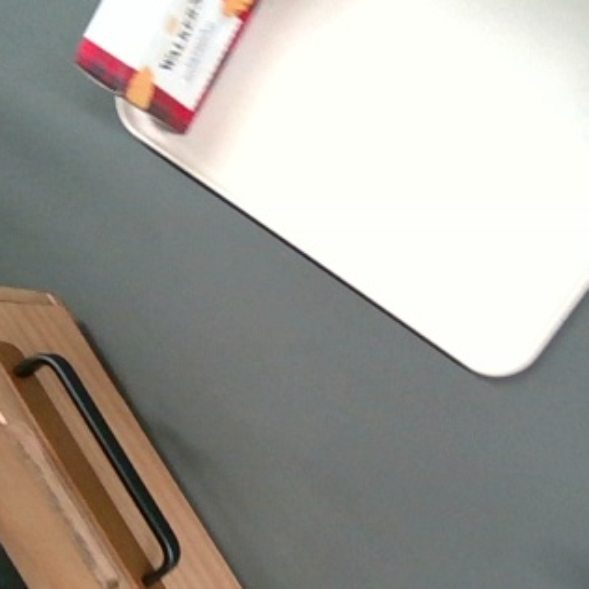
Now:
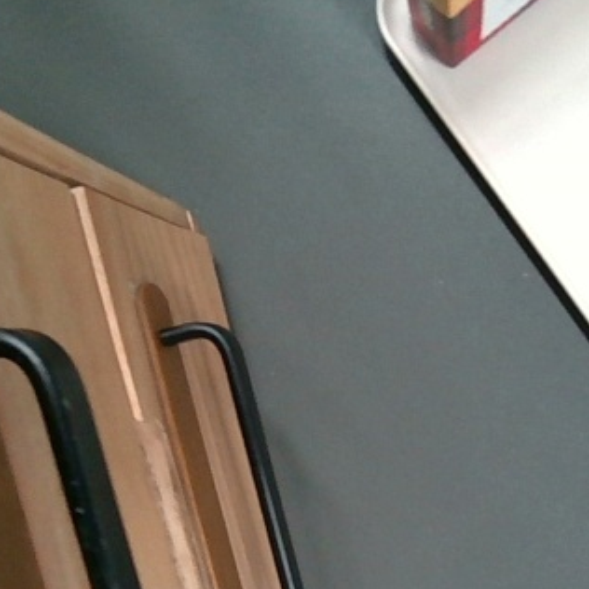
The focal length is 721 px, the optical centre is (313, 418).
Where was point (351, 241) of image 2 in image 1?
[162, 274]
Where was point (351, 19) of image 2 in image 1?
[110, 126]
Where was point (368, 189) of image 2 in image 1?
[160, 235]
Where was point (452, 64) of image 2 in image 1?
[182, 131]
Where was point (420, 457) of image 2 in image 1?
[261, 408]
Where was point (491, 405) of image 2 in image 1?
[295, 353]
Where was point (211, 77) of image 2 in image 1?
[36, 199]
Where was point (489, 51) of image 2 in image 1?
[204, 115]
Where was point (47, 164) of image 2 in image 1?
out of view
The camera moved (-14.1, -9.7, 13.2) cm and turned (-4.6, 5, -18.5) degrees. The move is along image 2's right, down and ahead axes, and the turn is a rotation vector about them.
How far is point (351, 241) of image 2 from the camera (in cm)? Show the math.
Match in image 1: (162, 274)
Lens distortion: small
Corrected for the turn = (162, 274) rotated by (4.6, -5, 18.5) degrees = (158, 157)
Parallax in x = 158 - 351 = -193 px
Pixels from centre = 158 - 313 = -155 px
Depth = (focal length * move right - pixels from centre * move ahead) / parallax = (721 * (-14.1) - (-155) * 13.2) / (-193) = (-10166.1 - (-2046)) / (-193) = -8120.1 / (-193) = 42.1 cm
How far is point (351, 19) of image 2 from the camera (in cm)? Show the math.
Match in image 1: (110, 126)
Lens distortion: small
Corrected for the turn = (110, 126) rotated by (4.6, -5, 18.5) degrees = (152, -15)
Parallax in x = 152 - 351 = -199 px
Pixels from centre = 152 - 313 = -161 px
Depth = (focal length * move right - pixels from centre * move ahead) / parallax = (721 * (-14.1) - (-161) * 13.2) / (-199) = (-10166.1 - (-2125.2)) / (-199) = -8040.9 / (-199) = 40.4 cm
